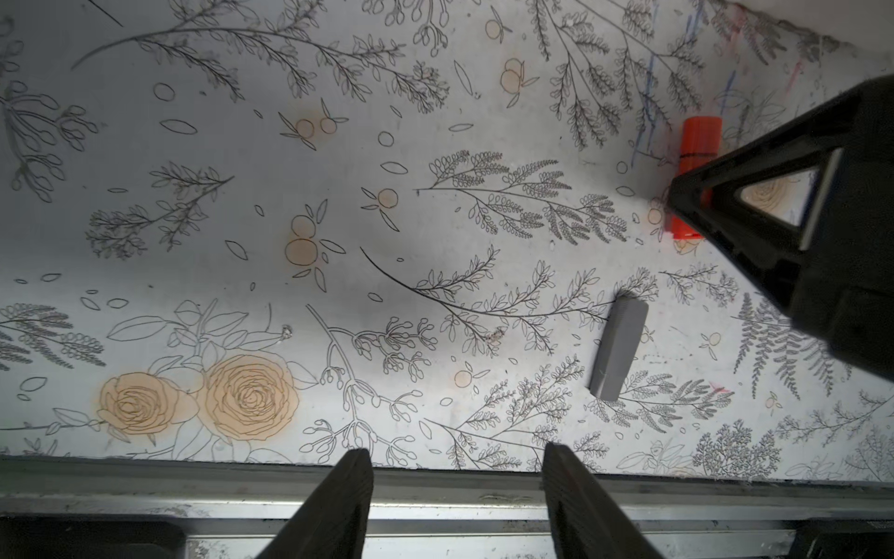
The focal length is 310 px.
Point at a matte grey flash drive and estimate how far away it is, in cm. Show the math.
Pixel: (625, 323)
Opposite edges: (601, 398), (633, 298)
Size in the image = sqrt((633 - 601)**2 + (398 - 298)**2) = 105 px
True size ~ 5.5 cm
Depth = focal length * true size / size in the image = 310 * 5.5 / 105 = 16.2 cm
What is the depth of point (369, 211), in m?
0.14
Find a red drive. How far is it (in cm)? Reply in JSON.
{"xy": [703, 129], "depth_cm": 15.8}
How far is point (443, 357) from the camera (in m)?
0.16
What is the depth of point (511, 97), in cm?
14.1
